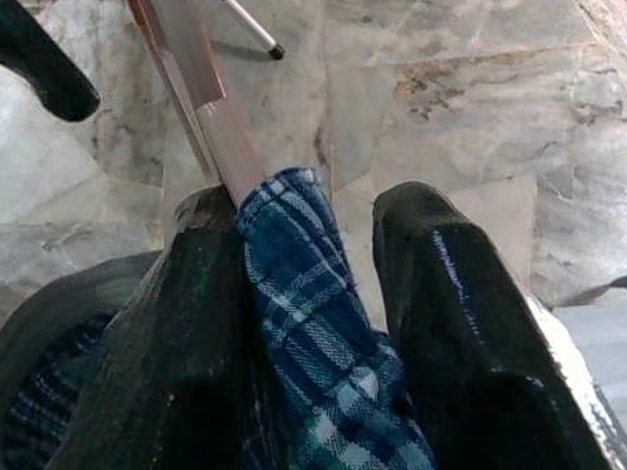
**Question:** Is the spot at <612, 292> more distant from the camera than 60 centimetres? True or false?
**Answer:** true

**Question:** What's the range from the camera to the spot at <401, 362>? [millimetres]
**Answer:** roughly 77 millimetres

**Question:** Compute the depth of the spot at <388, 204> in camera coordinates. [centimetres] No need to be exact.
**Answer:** roughly 9 centimetres

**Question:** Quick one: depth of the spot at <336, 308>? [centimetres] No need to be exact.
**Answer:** roughly 8 centimetres

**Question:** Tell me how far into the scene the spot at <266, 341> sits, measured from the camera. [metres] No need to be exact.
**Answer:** roughly 0.07 metres

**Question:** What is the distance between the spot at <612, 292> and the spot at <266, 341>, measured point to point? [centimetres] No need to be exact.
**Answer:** roughly 133 centimetres

